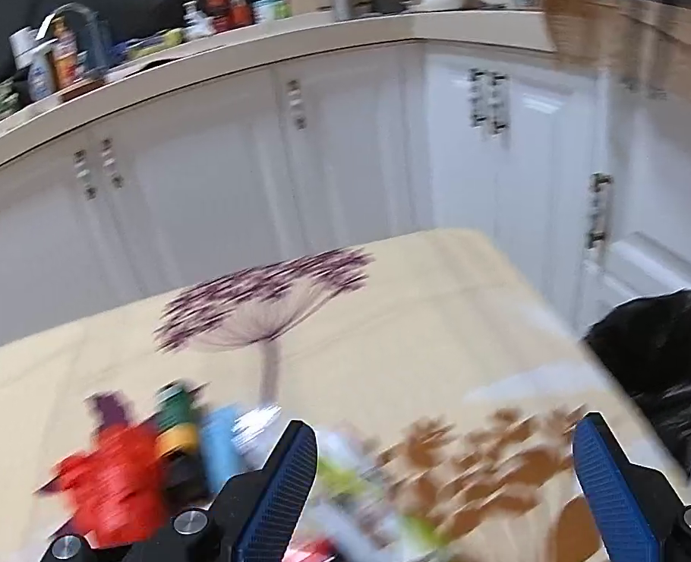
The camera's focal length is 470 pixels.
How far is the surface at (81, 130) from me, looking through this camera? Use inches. 34.8 inches.
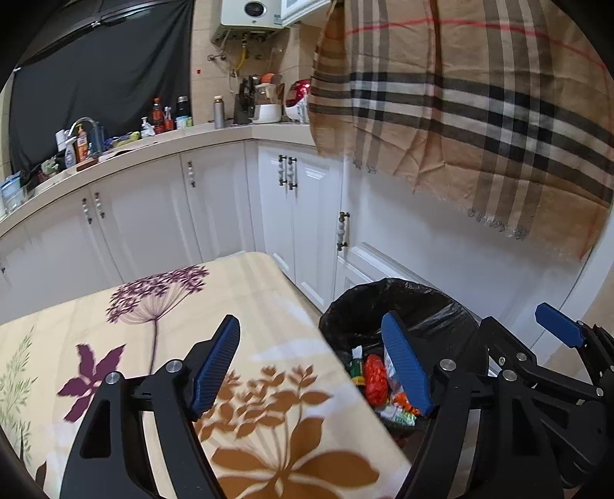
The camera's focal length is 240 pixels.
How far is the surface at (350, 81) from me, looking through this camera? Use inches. 15.1 inches.
